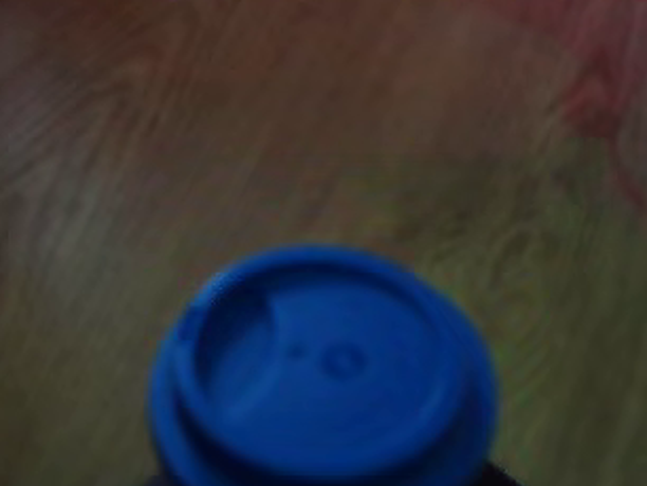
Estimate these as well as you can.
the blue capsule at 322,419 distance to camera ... 93 mm
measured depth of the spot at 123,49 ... 442 mm
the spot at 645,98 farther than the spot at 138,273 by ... 90 mm
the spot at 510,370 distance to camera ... 333 mm
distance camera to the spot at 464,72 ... 446 mm
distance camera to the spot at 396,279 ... 104 mm
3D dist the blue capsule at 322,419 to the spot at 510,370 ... 251 mm
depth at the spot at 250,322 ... 102 mm
